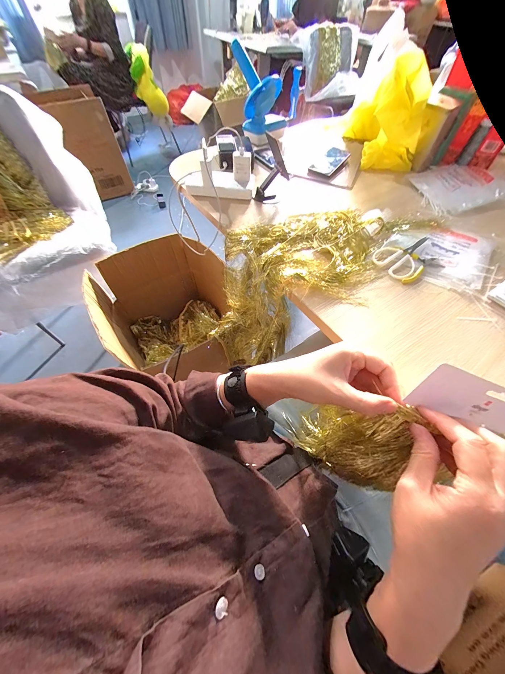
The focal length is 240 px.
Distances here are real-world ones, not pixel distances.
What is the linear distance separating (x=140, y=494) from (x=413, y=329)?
0.47 meters

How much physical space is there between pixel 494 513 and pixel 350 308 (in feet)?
1.15

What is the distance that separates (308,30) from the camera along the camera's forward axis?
1819mm

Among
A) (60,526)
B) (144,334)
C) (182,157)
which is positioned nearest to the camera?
(60,526)

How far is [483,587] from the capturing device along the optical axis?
734mm

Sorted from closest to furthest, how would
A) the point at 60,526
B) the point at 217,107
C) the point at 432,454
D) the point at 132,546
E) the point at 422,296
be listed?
the point at 60,526 < the point at 132,546 < the point at 432,454 < the point at 422,296 < the point at 217,107

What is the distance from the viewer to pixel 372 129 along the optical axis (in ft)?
2.65

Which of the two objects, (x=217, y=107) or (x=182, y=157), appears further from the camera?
(x=217, y=107)

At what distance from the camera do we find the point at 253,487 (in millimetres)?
292

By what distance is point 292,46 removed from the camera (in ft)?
5.93

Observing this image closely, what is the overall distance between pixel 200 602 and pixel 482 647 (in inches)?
35.33

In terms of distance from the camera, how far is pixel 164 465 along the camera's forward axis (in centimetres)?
22.7

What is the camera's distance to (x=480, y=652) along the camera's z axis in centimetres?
57.2

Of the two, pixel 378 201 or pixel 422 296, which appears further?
pixel 378 201

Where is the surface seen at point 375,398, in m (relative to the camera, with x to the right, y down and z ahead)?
(0.120, 0.060, 0.236)

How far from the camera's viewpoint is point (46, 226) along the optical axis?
101.6 centimetres

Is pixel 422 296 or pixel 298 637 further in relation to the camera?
pixel 422 296

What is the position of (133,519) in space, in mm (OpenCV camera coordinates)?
(-92, 140, 185)

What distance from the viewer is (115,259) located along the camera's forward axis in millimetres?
915

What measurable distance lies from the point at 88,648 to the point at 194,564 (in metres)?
0.09

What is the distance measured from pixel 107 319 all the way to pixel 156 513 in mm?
911

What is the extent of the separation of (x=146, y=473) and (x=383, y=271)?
543 millimetres

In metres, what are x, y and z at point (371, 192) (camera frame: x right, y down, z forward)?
(0.347, -0.420, 0.702)
